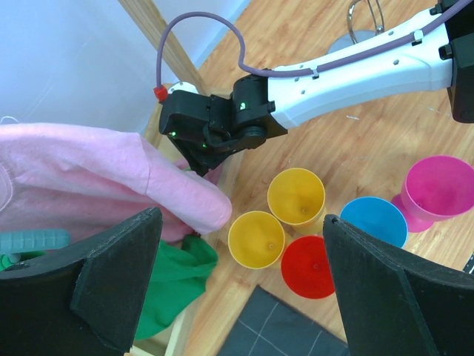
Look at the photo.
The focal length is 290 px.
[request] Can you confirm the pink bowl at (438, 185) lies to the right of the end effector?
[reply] yes
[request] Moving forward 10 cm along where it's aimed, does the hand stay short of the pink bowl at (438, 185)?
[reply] yes
